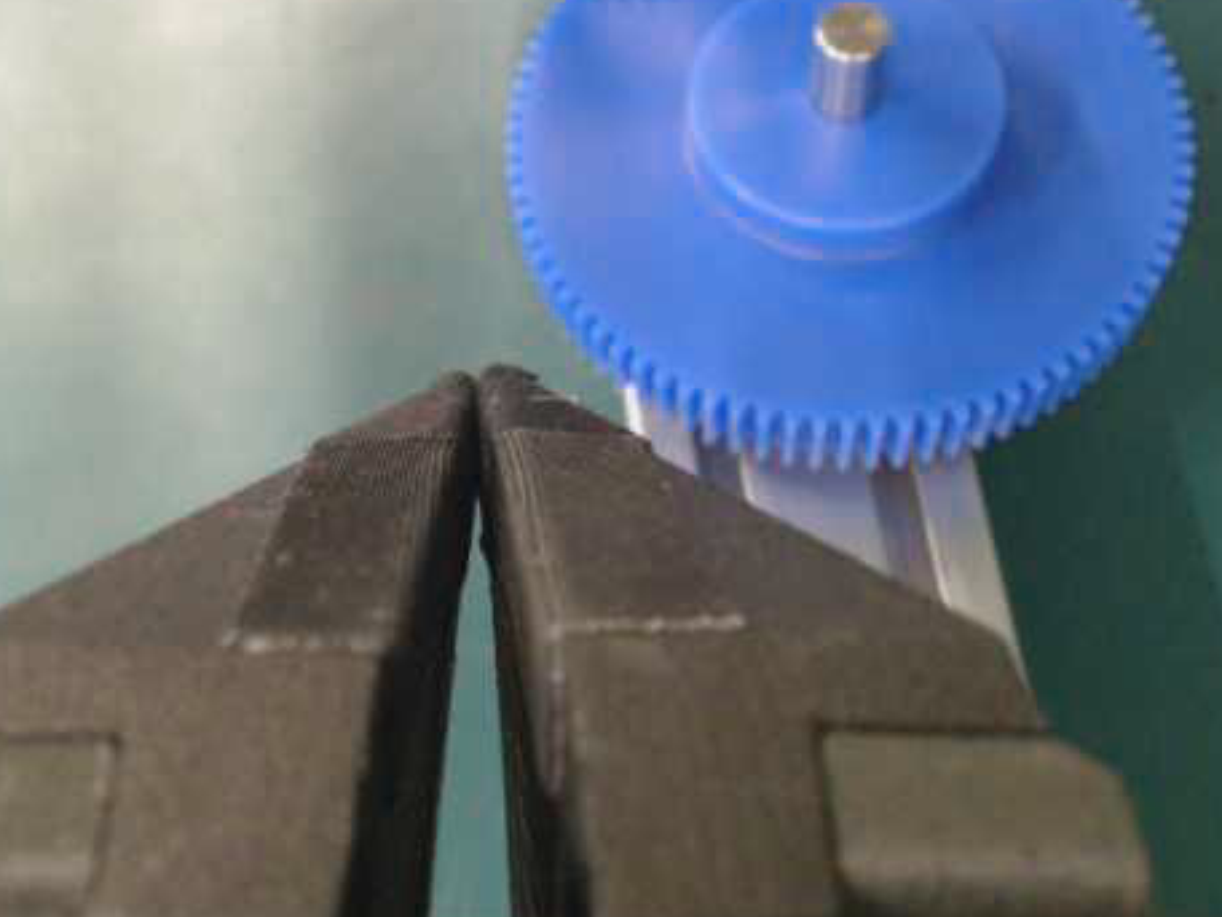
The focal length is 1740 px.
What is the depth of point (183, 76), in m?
0.40
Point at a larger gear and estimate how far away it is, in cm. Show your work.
Position in the image: (893, 285)
Edges: (540, 283), (1171, 66)
Size in pixels = √((1171 − 540)² + (283 − 66)²) = 667 px
Real size ≈ 12.0 cm
Depth = focal length × real size / size in pixels = 1740 × 12.0 / 667 = 31.3 cm
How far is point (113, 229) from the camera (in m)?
0.38
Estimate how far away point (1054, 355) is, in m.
0.29
